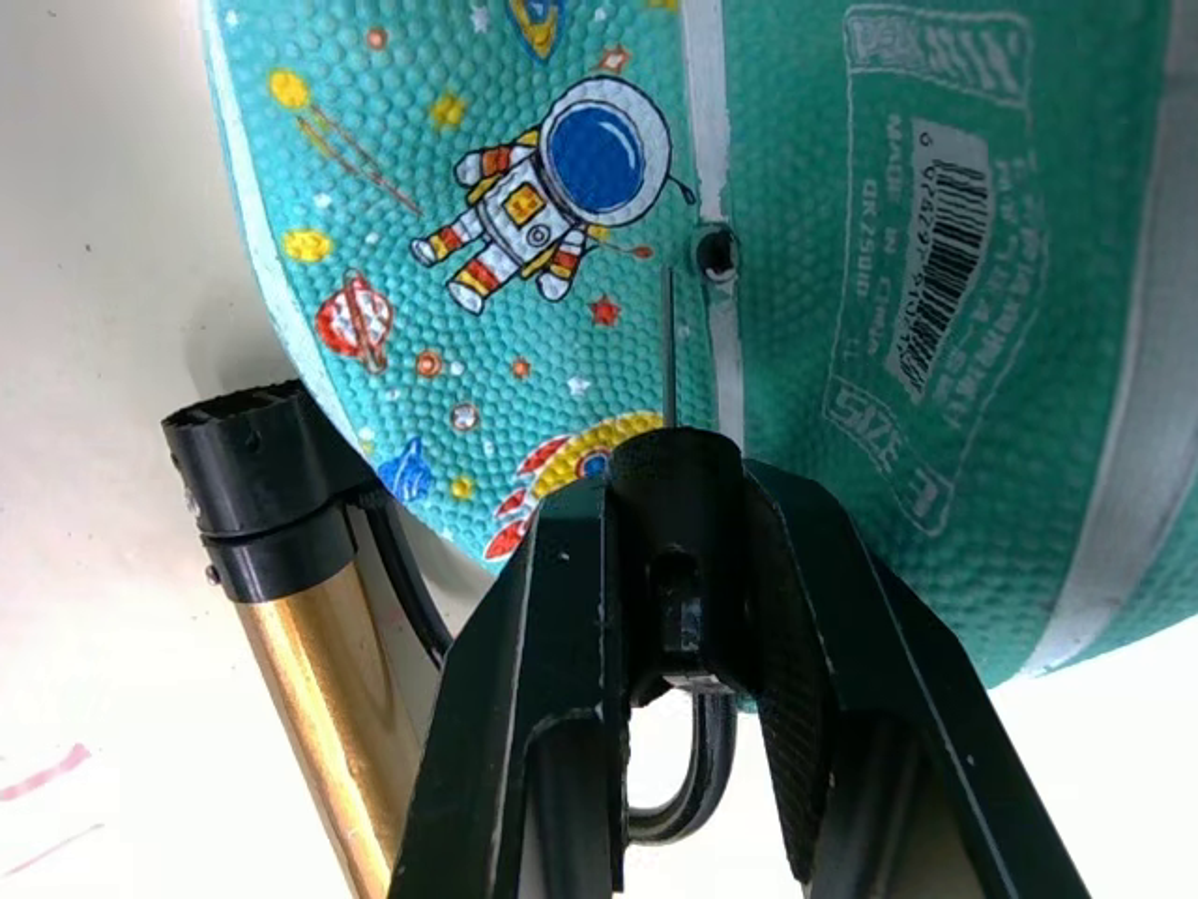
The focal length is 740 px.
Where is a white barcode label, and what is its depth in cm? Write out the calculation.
Pixel: (949, 160)
Endpoints: (930, 371), (957, 129)
Span in the image = √((957 − 930)² + (371 − 129)²) = 244 px
Actual span ≈ 2.6 cm
Depth = focal length × actual span ÷ span in the image = 740 × 2.6 ÷ 244 = 7.9 cm
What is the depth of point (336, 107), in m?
0.090
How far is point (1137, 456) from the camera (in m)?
0.064
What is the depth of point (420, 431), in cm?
11.4
